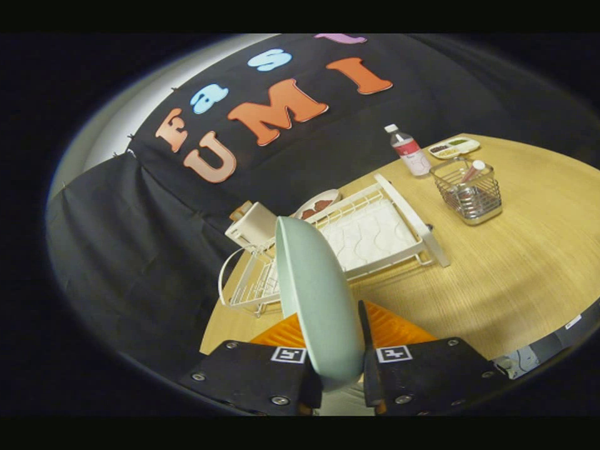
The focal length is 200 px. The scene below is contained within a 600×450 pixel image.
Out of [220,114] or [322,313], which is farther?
[220,114]

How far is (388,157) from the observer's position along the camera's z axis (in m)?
0.704

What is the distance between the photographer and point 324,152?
0.756 metres

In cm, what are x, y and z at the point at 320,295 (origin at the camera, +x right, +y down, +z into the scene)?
(0.9, 3.6, 8.6)

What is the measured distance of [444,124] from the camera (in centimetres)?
55.4

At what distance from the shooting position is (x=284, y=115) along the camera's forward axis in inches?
27.06

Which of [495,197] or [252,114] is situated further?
[252,114]

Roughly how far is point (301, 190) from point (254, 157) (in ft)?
0.871

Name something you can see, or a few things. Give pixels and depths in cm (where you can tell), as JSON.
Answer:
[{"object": "rack", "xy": [368, 235]}, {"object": "desk", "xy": [524, 269]}, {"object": "bottle", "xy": [410, 149], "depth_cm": 40.9}, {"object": "basket", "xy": [472, 195]}, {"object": "plate", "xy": [317, 300], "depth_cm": 8.4}]

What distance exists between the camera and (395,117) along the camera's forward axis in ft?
1.977

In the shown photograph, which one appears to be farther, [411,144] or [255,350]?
[411,144]

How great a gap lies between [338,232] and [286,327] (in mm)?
370

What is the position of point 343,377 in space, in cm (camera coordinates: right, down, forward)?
(1.6, 7.9, 6.7)

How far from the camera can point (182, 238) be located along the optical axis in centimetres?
96.6

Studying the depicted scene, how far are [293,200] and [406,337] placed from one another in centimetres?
86.7

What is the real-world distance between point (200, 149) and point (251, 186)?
0.338 meters

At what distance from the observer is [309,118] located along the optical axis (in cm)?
67.8

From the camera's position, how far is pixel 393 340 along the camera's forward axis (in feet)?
0.251
